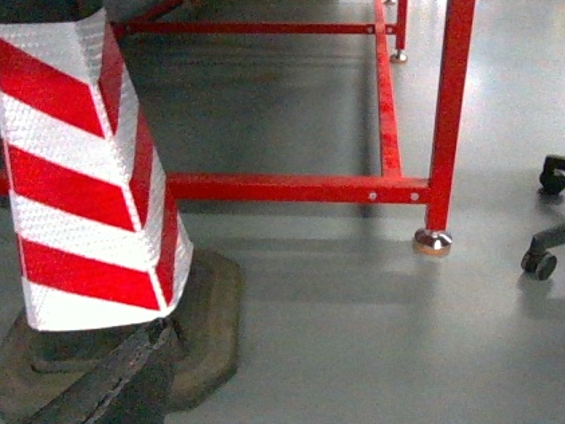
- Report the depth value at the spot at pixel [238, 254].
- 111.9 centimetres
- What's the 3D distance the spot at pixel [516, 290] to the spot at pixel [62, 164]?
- 78.2 centimetres
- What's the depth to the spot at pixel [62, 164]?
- 70.7 centimetres
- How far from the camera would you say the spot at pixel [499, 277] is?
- 99.9 centimetres
